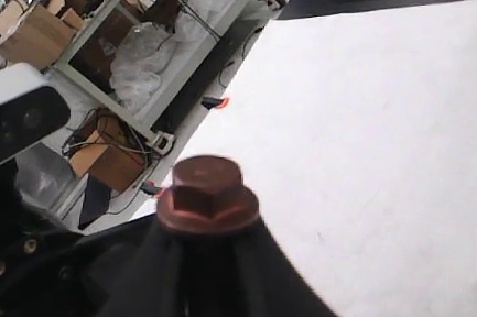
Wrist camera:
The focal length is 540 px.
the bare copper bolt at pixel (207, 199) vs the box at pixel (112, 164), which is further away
box
